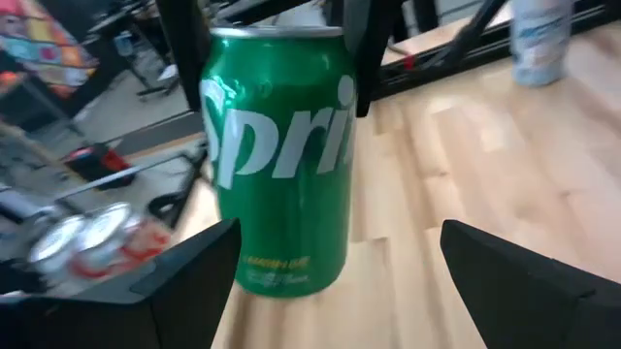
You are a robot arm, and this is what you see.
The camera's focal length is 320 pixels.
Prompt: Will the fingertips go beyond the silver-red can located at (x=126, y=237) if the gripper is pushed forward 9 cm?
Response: no

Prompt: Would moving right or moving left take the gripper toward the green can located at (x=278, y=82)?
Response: left

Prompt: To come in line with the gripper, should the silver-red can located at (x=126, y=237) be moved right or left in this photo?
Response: right

